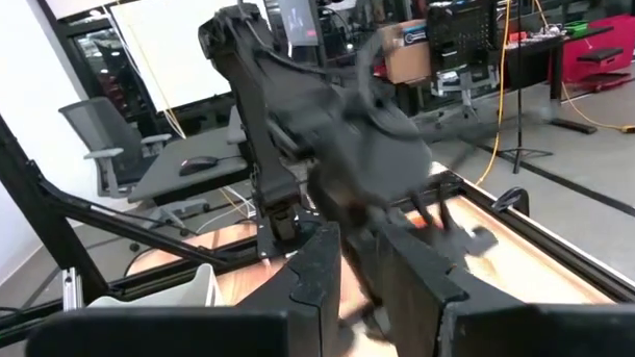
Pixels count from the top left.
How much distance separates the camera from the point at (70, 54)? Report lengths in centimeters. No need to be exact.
Looks like 310cm.
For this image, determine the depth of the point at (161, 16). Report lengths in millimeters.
Approximately 2752mm.
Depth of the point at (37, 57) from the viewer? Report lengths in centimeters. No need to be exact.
Estimated at 282cm.
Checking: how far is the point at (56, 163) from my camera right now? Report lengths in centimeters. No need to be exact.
About 278cm from the camera.
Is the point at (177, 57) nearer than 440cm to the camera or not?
yes
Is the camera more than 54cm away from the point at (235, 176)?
yes
